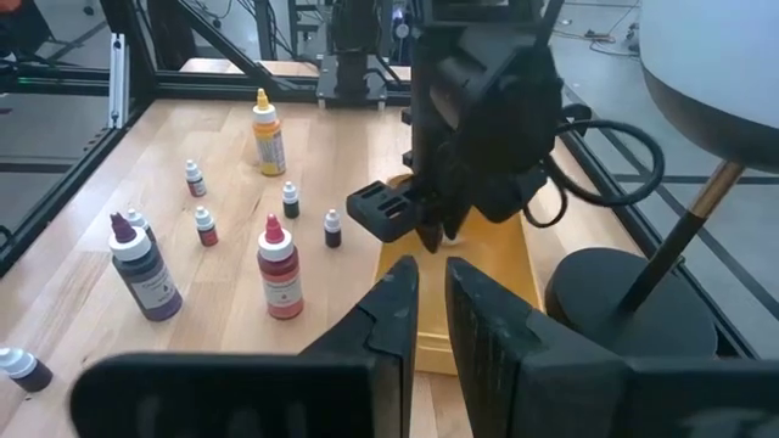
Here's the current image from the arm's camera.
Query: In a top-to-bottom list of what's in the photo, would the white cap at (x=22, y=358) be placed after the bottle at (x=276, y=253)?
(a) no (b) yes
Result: (b)
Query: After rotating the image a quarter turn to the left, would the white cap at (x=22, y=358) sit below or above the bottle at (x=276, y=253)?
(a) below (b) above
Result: (a)
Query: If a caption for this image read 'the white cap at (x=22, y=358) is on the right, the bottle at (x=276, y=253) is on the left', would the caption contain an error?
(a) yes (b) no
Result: (a)
